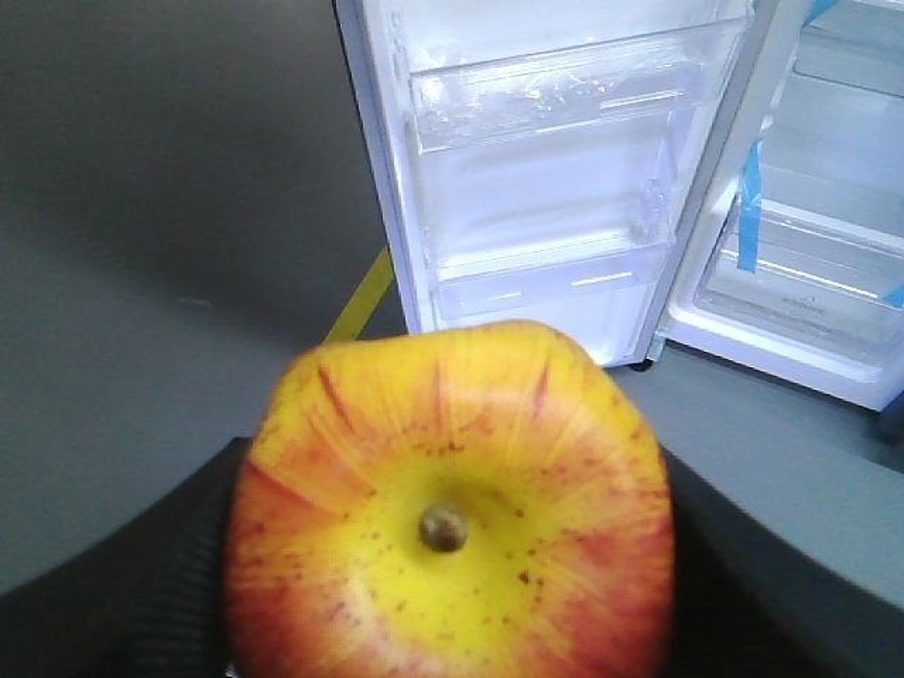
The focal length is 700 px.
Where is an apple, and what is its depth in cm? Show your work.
Pixel: (449, 482)
Edges: (235, 500), (670, 500)
Span in pixels = 670 - 235 = 435 px
Real span ≈ 5.9 cm
Depth = focal length * real span / span in pixels = 700 * 5.9 / 435 = 9.5 cm
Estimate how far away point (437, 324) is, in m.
0.957
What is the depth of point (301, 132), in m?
1.621
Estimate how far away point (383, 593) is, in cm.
9.1
